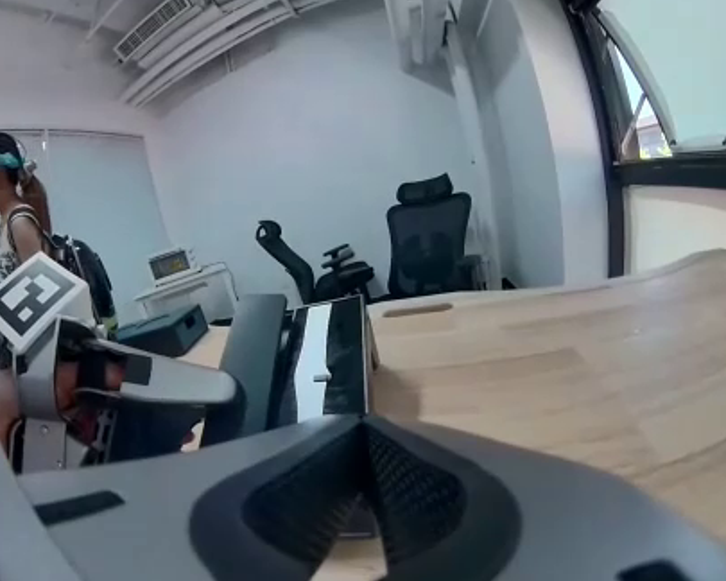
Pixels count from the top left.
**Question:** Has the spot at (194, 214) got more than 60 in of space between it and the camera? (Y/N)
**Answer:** Y

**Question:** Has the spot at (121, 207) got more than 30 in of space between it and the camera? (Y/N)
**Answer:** Y

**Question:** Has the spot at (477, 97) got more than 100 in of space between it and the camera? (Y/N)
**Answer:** N

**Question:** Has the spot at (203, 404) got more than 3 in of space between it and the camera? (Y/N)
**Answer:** Y

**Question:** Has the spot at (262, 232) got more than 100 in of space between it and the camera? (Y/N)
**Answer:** N

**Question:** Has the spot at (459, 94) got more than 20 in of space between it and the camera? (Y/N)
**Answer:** Y

